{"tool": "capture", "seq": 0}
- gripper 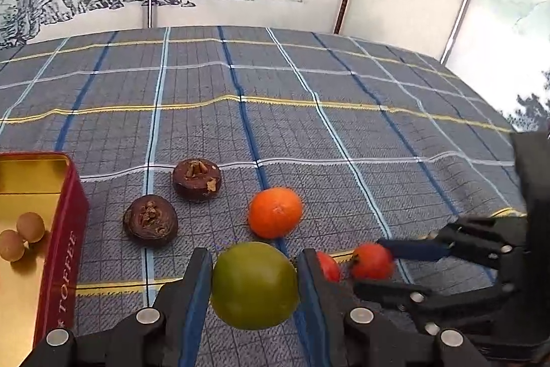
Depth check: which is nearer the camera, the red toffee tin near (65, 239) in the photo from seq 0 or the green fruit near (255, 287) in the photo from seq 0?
the green fruit
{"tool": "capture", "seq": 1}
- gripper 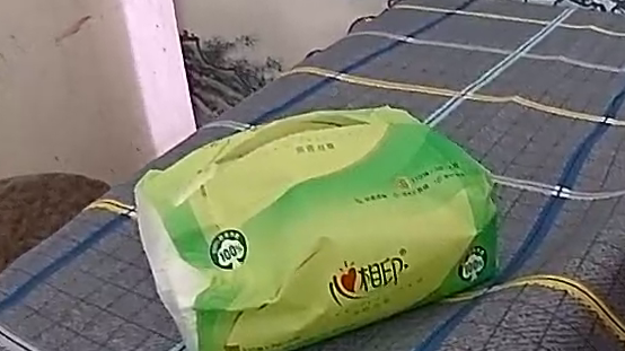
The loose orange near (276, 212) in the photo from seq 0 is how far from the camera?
21.7 centimetres
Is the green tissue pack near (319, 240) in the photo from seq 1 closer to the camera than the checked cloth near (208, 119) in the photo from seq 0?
yes
